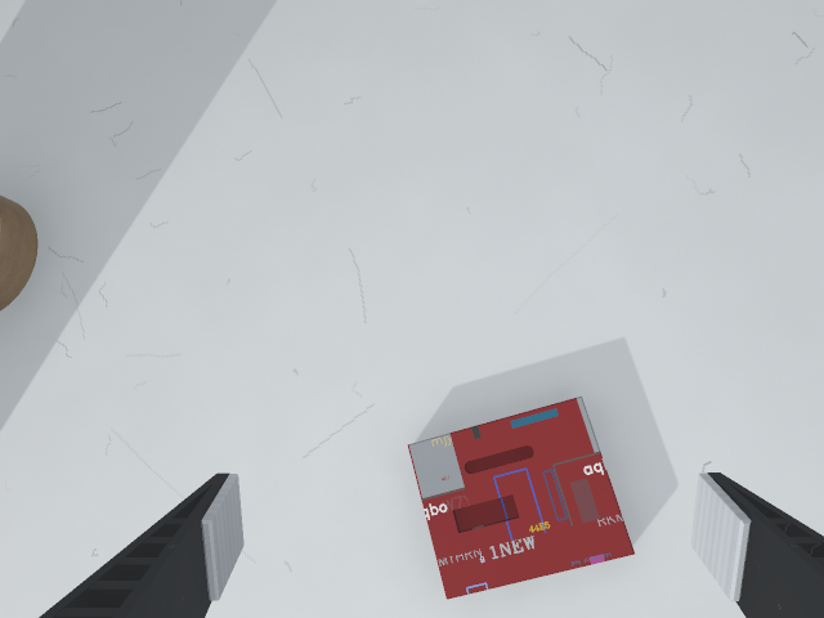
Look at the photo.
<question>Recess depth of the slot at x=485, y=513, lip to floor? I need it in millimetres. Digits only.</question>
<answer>5</answer>
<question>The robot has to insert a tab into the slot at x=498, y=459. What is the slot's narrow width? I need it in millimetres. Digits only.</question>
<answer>4</answer>
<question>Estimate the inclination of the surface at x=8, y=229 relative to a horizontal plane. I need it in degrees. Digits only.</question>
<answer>90</answer>
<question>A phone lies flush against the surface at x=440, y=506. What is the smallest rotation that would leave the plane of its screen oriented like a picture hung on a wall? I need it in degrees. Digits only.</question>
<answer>90</answer>
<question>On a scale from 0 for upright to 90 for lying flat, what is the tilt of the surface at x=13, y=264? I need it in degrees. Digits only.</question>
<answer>0</answer>
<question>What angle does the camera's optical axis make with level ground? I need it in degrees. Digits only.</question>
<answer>73</answer>
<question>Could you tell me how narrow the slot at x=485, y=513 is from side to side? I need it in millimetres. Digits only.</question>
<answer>8</answer>
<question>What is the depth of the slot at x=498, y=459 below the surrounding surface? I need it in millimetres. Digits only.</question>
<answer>5</answer>
